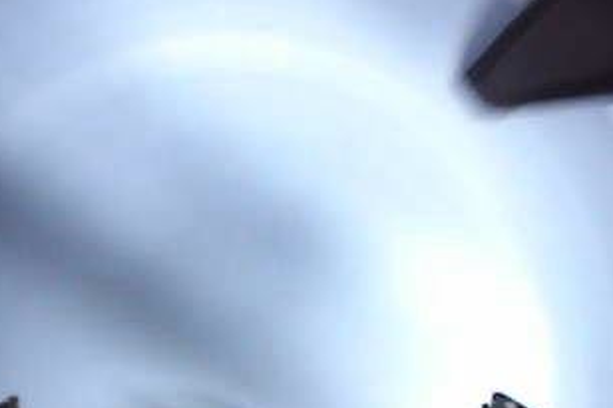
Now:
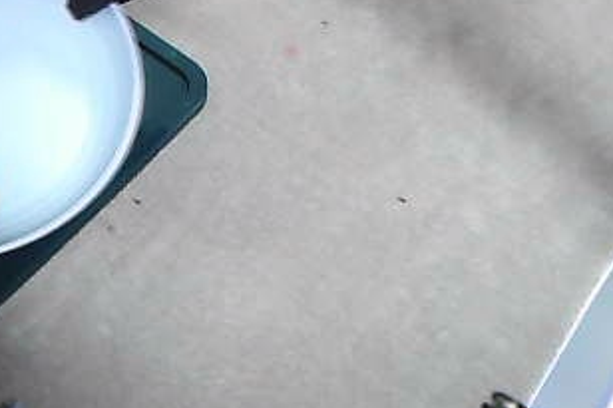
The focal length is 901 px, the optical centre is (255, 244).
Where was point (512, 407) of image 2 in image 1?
on the gripper
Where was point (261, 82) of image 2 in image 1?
out of view
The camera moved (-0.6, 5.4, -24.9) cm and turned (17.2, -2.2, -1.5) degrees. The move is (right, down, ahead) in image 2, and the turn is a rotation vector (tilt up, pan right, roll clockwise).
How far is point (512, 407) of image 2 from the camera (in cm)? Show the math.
Same point in image 1: it moves with the camera, so can't triangulate
Depth ≈ 10.4 cm
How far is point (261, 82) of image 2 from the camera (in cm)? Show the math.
Same point in image 1: out of view, so can't triangulate
Depth ≈ 60.9 cm
